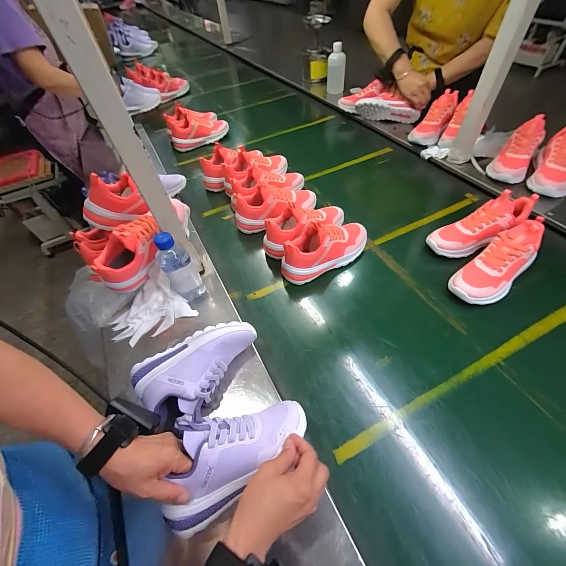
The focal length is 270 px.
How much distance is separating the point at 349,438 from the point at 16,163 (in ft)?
6.670

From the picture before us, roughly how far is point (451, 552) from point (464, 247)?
54.0cm

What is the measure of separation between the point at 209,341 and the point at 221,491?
0.200m

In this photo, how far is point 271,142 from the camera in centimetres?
111.4

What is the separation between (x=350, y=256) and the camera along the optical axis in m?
0.650

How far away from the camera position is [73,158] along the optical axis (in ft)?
3.781

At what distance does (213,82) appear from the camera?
149.2 cm

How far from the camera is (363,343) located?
543 mm

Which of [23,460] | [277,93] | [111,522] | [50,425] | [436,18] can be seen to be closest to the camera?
[50,425]

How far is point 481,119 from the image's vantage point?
74.7cm

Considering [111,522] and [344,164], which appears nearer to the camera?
[111,522]

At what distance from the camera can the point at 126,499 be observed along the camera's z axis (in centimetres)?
42.8

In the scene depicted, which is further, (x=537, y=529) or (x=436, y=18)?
(x=436, y=18)

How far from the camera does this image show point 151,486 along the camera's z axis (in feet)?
1.024

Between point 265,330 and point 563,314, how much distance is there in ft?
1.919

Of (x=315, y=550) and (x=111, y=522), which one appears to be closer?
(x=315, y=550)

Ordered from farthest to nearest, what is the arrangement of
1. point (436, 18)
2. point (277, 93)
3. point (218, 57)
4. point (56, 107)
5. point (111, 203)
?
point (218, 57)
point (277, 93)
point (56, 107)
point (436, 18)
point (111, 203)

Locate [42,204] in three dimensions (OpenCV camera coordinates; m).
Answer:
(-1.333, -0.435, 1.522)

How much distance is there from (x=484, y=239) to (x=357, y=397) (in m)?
0.459

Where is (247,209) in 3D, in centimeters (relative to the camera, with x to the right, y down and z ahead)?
(-9.3, -19.0, 71.4)

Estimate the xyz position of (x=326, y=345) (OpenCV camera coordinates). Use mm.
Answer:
(87, 124, 547)

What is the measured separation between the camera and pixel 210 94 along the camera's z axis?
1.480 meters

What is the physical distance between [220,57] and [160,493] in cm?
229.4
